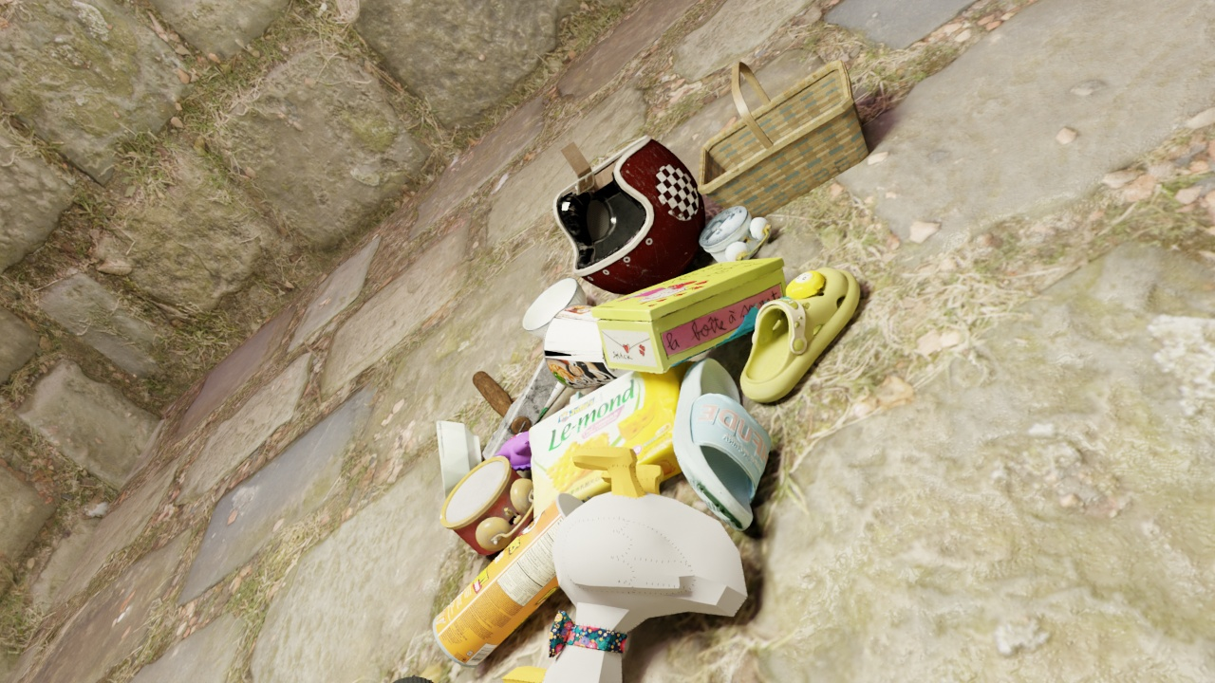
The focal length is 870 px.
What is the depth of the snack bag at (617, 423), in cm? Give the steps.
Edges: (535, 515), (686, 367)
Physical size across the line of sight ≈ 25.8 cm
Size in pixels = sqrt((686 - 535)^2 + (515 - 367)^2) = 211 px
Depth = focal length * physical size / size in pixels = 870 * 25.8 / 211 = 106.4 cm
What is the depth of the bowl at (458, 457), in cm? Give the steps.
Edges: (439, 420), (448, 494)
Physical size across the line of sight ≈ 11.2 cm
Size in pixels = sqrt((448 - 439)^2 + (494 - 420)^2) = 75 px
Depth = focal length * physical size / size in pixels = 870 * 11.2 / 75 = 129.9 cm
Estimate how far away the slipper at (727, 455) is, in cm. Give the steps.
Edges: (706, 359), (744, 530)
Physical size across the line of sight ≈ 18.8 cm
Size in pixels = sqrt((744 - 706)^2 + (530 - 359)^2) = 175 px
Depth = focal length * physical size / size in pixels = 870 * 18.8 / 175 = 93.5 cm
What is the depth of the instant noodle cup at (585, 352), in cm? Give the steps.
Edges: (560, 310), (599, 386)
Physical size across the line of sight ≈ 11.8 cm
Size in pixels = sqrt((599 - 560)^2 + (386 - 310)^2) = 85 px
Depth = focal length * physical size / size in pixels = 870 * 11.8 / 85 = 120.8 cm
